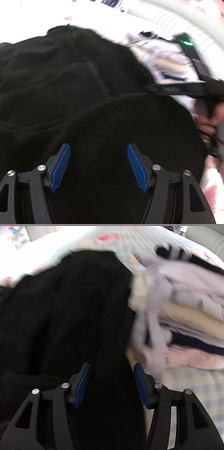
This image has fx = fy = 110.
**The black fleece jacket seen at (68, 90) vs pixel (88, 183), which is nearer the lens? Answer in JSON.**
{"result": "pixel (88, 183)"}

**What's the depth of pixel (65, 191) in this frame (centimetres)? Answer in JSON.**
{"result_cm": 9.0}

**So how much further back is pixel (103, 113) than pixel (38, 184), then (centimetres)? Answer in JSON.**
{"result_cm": 9.2}

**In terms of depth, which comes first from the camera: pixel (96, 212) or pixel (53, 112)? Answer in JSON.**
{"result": "pixel (96, 212)"}

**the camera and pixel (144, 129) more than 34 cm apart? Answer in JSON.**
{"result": false}

